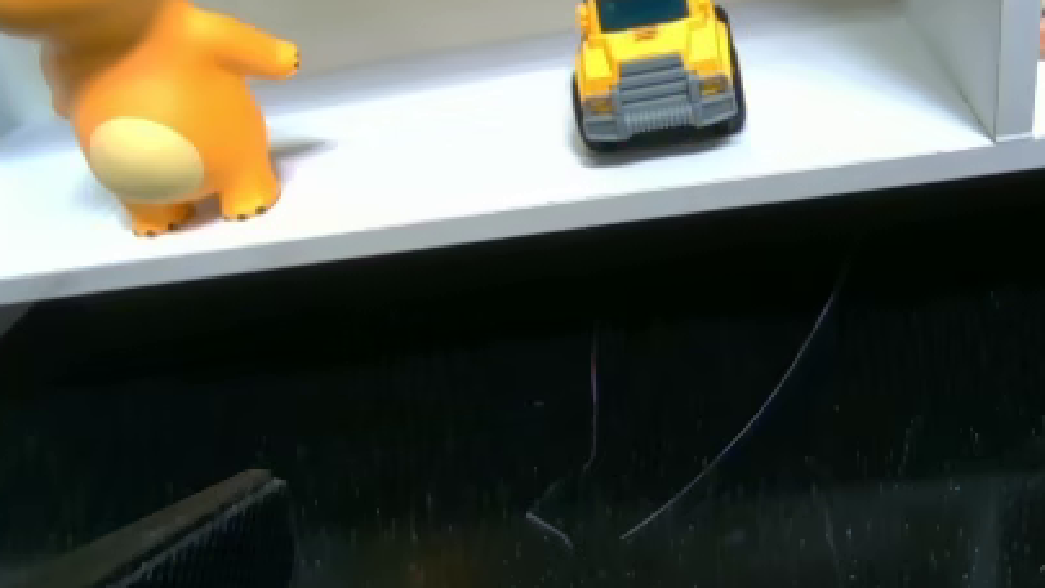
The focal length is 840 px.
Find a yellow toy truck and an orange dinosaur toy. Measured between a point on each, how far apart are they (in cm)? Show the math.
Yellow toy truck: at (656, 34), depth ≈ 30.8 cm
Orange dinosaur toy: at (104, 34), depth ≈ 29.4 cm
Offset across the image ≈ 19.6 cm
Depth offset = 30.8 − 29.4 = 1.4 cm
Straight-line distance = √(offset across the image² + depth offset²) = √(19.6² + 1.4²) = 19.6 cm
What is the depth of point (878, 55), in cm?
36.0
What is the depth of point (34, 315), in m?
0.502
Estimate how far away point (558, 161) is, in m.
0.329
